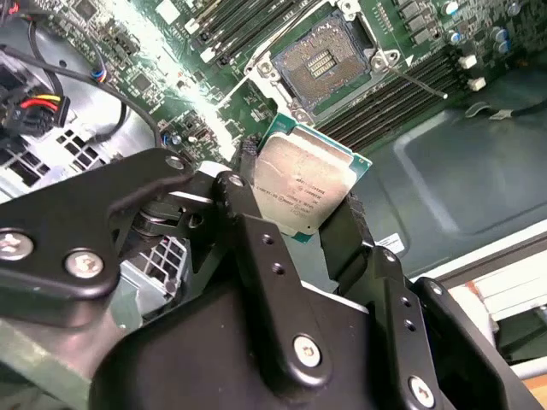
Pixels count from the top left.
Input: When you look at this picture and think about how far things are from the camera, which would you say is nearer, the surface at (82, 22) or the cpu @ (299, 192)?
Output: cpu @ (299, 192)
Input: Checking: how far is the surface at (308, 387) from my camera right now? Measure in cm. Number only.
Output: 5.8
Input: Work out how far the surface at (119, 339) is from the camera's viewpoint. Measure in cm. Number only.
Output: 6.3
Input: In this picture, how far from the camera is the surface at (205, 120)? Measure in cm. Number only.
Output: 28.4
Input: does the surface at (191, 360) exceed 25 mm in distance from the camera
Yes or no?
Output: Yes
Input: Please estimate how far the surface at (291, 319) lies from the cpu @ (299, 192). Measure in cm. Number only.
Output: 8.7
